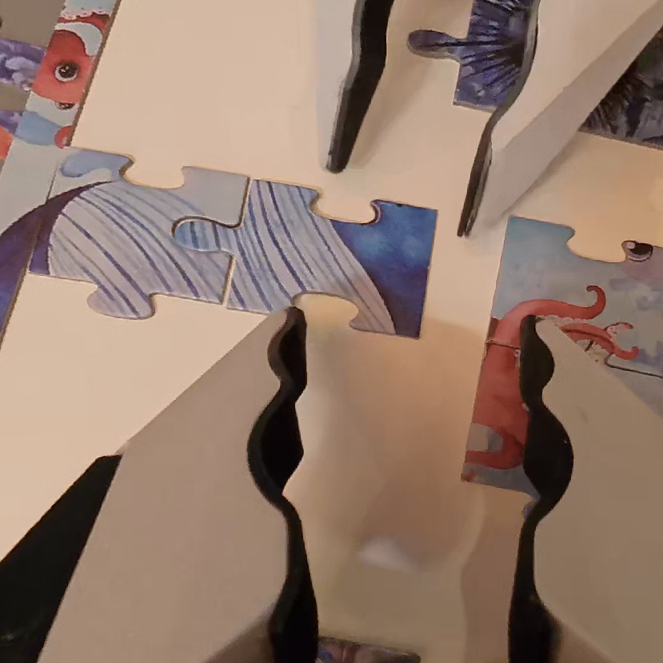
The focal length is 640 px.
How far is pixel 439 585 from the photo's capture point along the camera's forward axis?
139 millimetres

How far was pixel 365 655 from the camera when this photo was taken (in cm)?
13.6

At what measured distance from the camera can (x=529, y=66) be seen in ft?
0.410

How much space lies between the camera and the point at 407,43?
18.3 centimetres

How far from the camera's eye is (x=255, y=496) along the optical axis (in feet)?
0.286

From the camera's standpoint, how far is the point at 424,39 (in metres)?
0.183

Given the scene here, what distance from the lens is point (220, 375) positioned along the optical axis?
4.51 inches

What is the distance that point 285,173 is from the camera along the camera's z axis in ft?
0.573

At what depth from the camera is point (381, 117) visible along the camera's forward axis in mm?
177
